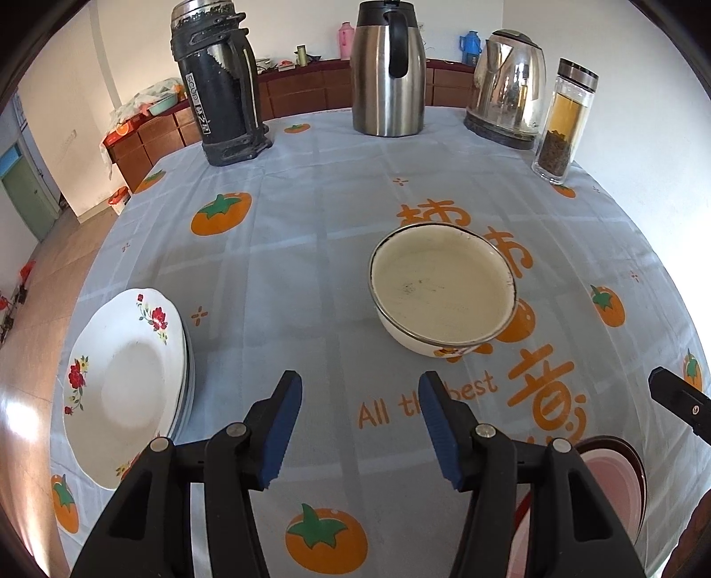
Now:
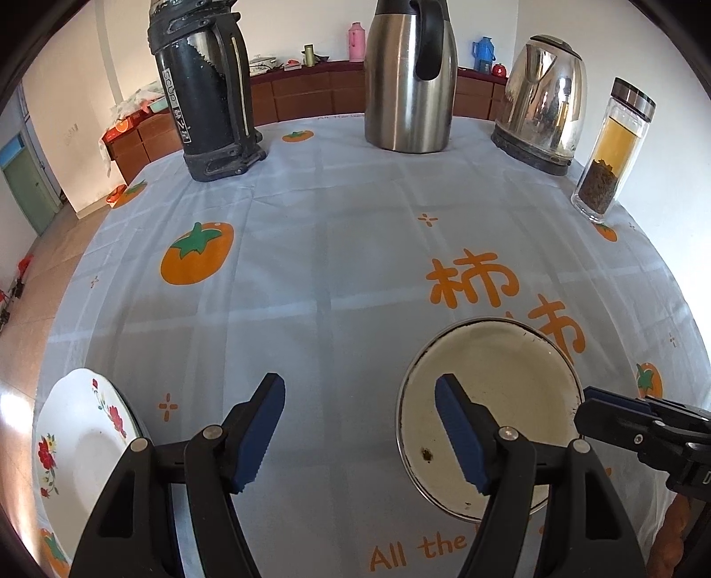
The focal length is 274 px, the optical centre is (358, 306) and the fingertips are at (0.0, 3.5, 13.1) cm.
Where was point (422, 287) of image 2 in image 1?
[394, 222]
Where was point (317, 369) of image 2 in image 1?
[316, 274]
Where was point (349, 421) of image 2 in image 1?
[340, 305]
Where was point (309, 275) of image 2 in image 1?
[310, 219]
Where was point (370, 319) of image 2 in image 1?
[355, 243]
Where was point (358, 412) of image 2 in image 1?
[346, 299]
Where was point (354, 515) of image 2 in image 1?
[345, 374]
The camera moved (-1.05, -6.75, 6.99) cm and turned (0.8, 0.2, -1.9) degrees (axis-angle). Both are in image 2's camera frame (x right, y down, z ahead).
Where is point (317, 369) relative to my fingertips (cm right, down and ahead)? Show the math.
Match in image 1: (316, 274)
Lens distortion: small
Corrected for the turn = (316, 274) rotated by (-0.8, -0.2, 1.9) degrees = (316, 276)
Disparity in y = 276 - 369 = -93 px
Pixels from centre = 276 - 306 = -30 px
Depth = (focal length · move down - pixels from centre · move ahead) / disparity = (274 · (-6.75) - (-30) · 6.99) / (-93) = (-1849.5 - (-209.7)) / (-93) = -1639.8 / (-93) = 17.6 cm
Right of the camera ≈ -2.7 cm
Down from the camera ≈ 4.2 cm
From the fingertips = (right, down, depth) - fingertips = (-2.7, 4.2, 17.6) - (0.0, 3.5, 13.1) = (-2.7, 0.7, 4.5) cm
Would closing now pinch that exact spot? no
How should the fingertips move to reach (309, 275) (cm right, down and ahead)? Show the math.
Match in image 1: (310, 219)
Lens distortion: too large to triangulate
Depth by eye ≈ 21.5 cm
Right of the camera ≈ -4.0 cm
Down from the camera ≈ -2.4 cm
From the fingertips = (right, down, depth) - fingertips = (-4.0, -2.4, 21.5) - (0.0, 3.5, 13.1) = (-4.0, -5.9, 8.4) cm
Would closing now pinch that exact spot? no
